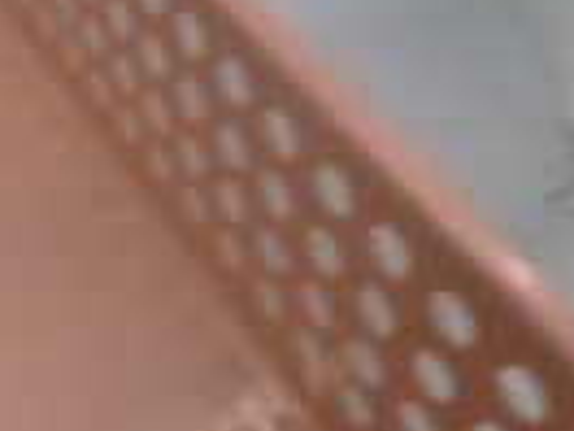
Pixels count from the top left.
Of the pair pixel [193, 389] and pixel [550, 346], the one farther out is pixel [193, 389].
In camera coordinates, pixel [454, 237] has a depth of 0.13 m.
Of pixel [206, 333] and pixel [358, 341], the one with the larger depth is pixel [206, 333].
